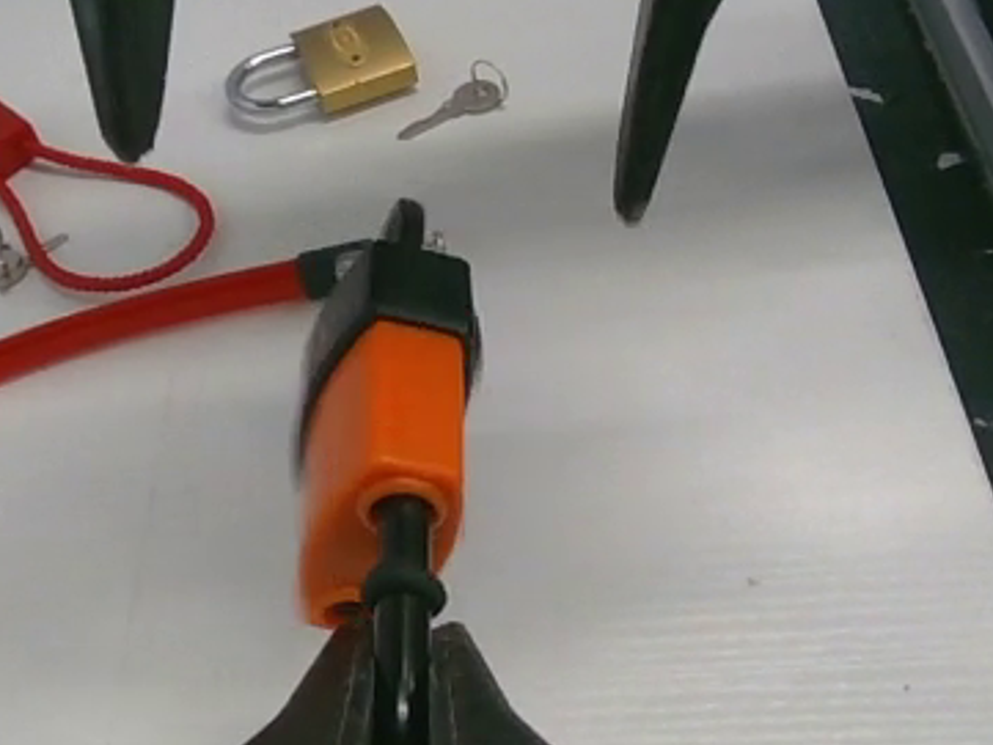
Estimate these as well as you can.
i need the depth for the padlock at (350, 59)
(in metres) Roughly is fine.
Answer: 0.41 metres, roughly.
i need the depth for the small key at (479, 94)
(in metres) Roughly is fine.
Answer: 0.41 metres, roughly.
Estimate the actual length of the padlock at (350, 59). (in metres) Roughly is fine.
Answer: Around 0.07 metres, longest side.
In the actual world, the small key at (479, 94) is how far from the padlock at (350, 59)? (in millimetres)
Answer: approx 52 millimetres
